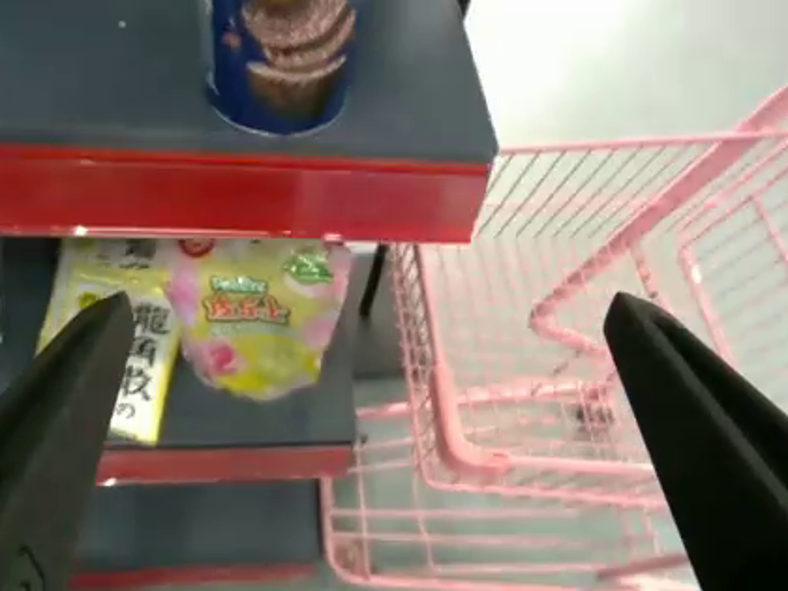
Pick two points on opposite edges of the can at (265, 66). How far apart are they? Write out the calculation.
True size ≈ 5.6 cm
Opposite edges: (209, 66), (349, 66)
Size in the image = 349 - 209 = 140 px
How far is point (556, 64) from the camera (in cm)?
197.4
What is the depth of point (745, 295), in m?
1.515
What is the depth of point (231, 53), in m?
0.235
